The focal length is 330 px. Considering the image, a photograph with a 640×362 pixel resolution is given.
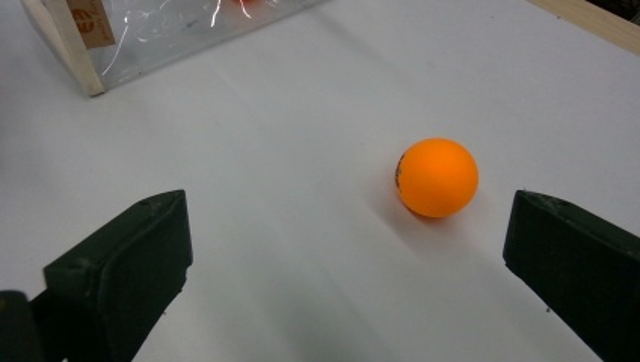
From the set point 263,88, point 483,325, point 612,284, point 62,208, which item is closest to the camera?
point 612,284

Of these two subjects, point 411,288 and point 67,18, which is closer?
point 411,288

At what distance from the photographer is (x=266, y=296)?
15.1 cm

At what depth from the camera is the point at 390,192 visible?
0.600ft

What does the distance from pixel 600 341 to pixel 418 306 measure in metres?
0.090

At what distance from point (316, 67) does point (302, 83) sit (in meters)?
0.020

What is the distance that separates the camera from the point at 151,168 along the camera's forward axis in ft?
0.608

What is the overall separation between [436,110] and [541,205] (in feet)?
0.499

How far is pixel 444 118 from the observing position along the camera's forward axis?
215mm

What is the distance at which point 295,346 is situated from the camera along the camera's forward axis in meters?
0.140

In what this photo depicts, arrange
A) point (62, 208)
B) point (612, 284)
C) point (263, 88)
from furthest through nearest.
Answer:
point (263, 88) > point (62, 208) > point (612, 284)

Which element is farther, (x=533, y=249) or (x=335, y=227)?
(x=335, y=227)

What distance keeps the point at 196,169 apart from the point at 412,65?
0.169 m

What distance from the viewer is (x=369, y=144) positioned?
20.1 cm

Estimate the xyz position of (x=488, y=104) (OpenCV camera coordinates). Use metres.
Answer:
(0.115, -0.052, 0.223)

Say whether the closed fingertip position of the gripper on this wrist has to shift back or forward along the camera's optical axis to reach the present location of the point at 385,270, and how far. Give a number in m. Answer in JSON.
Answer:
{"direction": "forward", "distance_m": 0.047}

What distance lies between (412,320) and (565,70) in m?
0.229

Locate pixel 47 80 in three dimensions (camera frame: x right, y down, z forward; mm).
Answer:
(-183, -67, 219)

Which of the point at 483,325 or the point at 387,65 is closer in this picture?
the point at 483,325

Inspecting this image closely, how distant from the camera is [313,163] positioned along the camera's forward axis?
0.191m

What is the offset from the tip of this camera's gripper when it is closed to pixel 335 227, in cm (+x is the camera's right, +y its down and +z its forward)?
(0.0, 1.8, 5.8)

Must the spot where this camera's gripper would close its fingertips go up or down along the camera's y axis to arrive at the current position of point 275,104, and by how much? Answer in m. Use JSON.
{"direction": "up", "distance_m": 0.056}

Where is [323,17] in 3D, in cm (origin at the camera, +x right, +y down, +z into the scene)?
(0.4, -13.5, 27.0)

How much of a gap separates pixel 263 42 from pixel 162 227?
213mm

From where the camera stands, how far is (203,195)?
178 millimetres

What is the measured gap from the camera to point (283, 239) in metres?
0.166

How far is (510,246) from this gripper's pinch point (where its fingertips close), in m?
0.050
